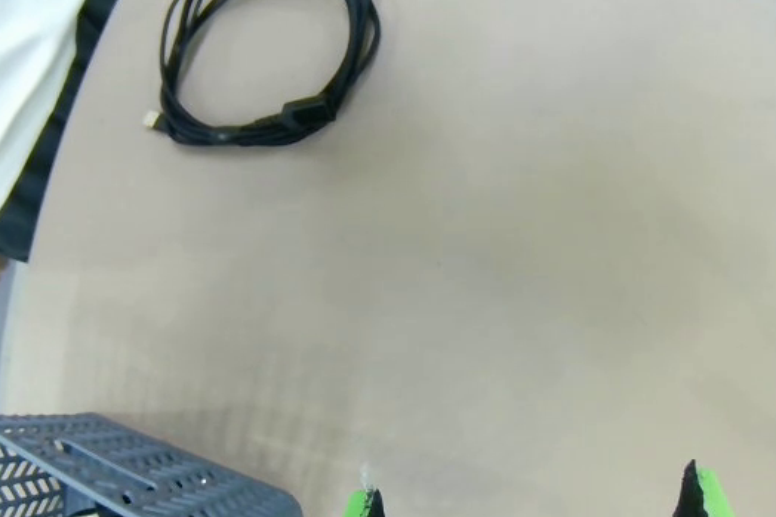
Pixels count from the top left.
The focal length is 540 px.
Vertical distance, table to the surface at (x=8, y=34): 9.2 centimeters
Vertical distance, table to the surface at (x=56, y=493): 1.8 centimeters
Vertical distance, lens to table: 31.3 centimeters
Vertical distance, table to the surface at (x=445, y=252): 0.0 centimeters
